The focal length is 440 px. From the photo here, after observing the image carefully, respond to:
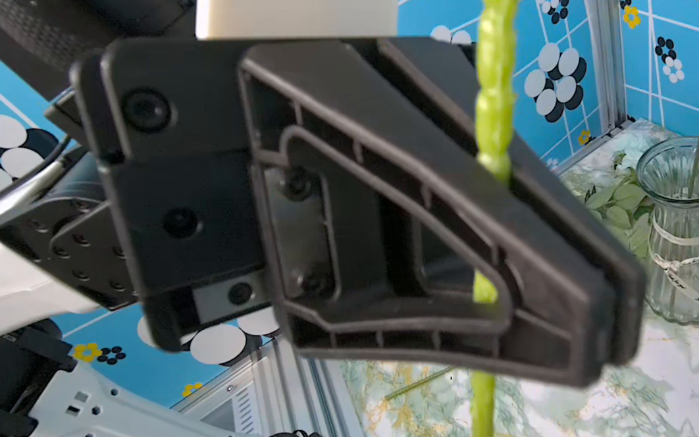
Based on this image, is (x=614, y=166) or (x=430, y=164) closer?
(x=430, y=164)

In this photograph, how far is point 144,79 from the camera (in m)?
0.09

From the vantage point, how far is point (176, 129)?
0.10m

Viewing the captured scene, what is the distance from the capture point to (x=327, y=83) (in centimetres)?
8.8

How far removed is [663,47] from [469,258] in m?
0.78

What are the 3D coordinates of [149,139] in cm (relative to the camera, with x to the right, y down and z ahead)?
(-3.6, -1.4, 9.8)

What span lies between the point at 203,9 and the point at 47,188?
0.18 metres

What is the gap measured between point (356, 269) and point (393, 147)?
37 millimetres

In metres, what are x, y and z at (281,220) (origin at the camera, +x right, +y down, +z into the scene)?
(-0.013, 0.000, 0.102)

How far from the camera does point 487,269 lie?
2.48 inches

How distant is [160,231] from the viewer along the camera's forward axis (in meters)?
0.11

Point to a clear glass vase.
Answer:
(686, 230)

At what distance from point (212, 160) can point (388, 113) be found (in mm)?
44

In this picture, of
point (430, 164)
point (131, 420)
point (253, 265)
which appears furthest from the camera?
point (131, 420)

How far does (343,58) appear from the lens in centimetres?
9.4

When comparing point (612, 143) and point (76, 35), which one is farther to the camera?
point (612, 143)

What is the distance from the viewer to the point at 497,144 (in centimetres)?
6.6

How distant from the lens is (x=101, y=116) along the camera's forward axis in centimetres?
9.9
